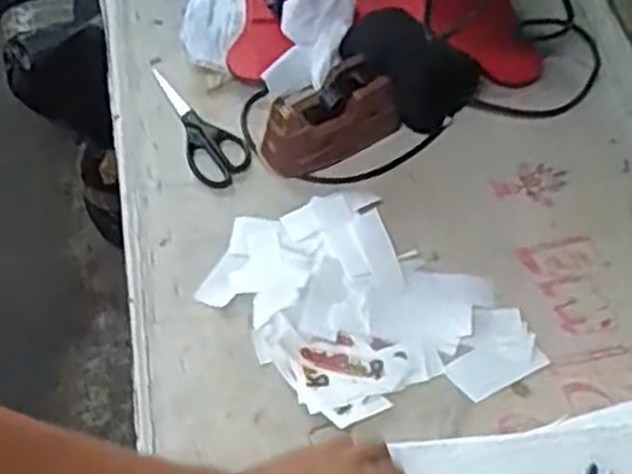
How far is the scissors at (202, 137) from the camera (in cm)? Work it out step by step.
Opposite edges: (152, 74), (252, 151)
True span parallel to the image plane ≈ 14.5 cm
Span in pixels = √((252 − 152)² + (151 − 74)²) = 126 px
Focal length ≈ 840 px
Depth = focal length × true span ÷ span in pixels = 840 × 14.5 ÷ 126 = 96.7 cm
